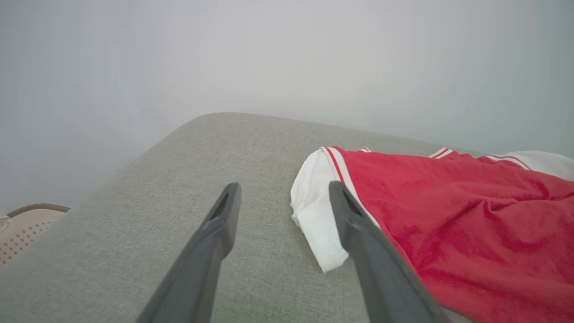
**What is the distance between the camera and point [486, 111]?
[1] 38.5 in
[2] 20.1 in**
[2]

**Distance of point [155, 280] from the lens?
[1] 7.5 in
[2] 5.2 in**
[1]

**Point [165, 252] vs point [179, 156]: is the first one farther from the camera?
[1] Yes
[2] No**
[2]

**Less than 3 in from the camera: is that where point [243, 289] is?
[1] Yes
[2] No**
[2]

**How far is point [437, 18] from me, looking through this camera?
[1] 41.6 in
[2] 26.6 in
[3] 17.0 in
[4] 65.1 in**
[3]

